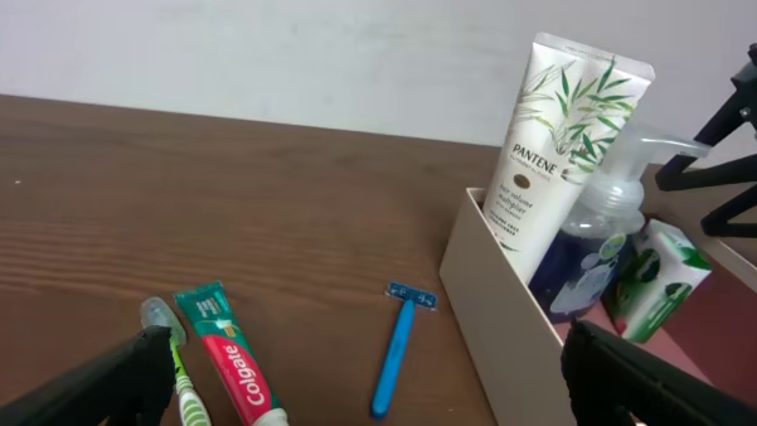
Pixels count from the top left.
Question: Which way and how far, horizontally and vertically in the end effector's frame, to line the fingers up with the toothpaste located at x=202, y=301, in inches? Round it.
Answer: left by 4 in, down by 5 in

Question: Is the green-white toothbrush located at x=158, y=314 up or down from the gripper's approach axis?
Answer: down

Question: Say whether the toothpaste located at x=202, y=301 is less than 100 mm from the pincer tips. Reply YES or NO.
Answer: NO

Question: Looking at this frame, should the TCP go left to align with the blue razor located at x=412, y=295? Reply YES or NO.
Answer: NO

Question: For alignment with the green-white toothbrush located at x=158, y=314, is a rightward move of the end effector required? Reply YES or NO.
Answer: NO

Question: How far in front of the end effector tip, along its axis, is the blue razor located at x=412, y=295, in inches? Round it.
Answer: ~8 in

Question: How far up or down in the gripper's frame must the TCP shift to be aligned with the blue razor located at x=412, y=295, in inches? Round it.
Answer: down by 6 in

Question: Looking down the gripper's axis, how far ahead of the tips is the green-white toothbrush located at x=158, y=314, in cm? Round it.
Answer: ~13 cm

